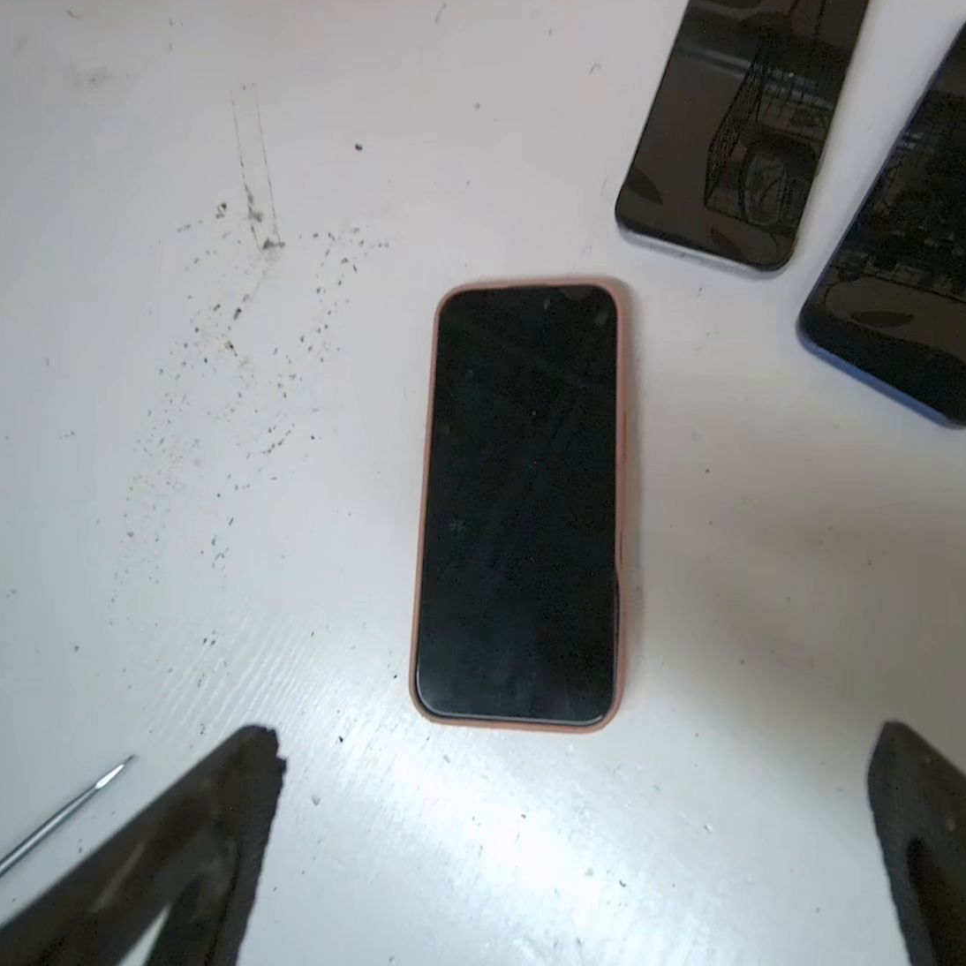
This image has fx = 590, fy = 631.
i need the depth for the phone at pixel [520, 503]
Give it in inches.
8.4
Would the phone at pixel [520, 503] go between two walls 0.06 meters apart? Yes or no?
no
